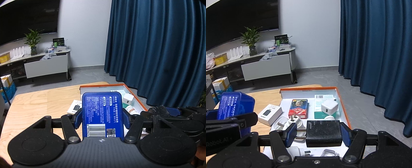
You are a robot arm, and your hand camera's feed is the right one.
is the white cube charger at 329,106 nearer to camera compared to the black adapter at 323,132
No
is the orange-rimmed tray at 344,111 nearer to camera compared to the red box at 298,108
Yes
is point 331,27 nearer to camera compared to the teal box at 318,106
No
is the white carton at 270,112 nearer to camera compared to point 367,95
Yes
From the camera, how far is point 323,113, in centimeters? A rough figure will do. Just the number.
34
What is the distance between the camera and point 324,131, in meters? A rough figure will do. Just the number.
0.11
